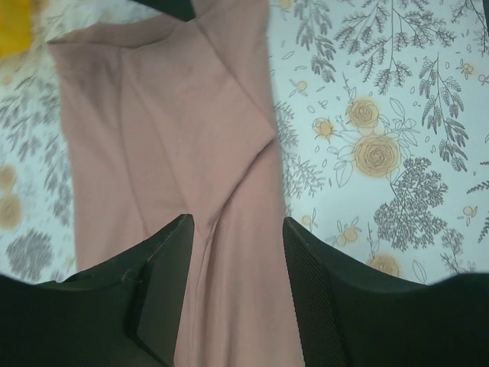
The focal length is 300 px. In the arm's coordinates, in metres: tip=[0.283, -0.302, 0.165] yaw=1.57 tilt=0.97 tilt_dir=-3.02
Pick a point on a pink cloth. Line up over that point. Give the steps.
Pink cloth: pixel (169, 122)
Spot straight below the gripper: (264, 217)
Offset right in the image ≈ -0.095 m
Offset up in the image ≈ 0.095 m
Image right, in the arm's axes = (cos(yaw), sin(yaw)) = (cos(1.57), sin(1.57)) = (0.001, 1.000)
Image up, in the arm's axes = (-sin(yaw), cos(yaw)) = (-1.000, 0.001)
Move = offset right * image right + offset up * image up = -0.095 * (0.001, 1.000) + 0.095 * (-1.000, 0.001) = (-0.095, -0.095) m
Target = tip + move = (0.283, -0.302) + (-0.095, -0.095) = (0.188, -0.397) m
Length of the move = sqrt((-0.095)^2 + (-0.095)^2) = 0.134 m
Already lined up (within 0.02 m)? 0.134 >= 0.02, so no
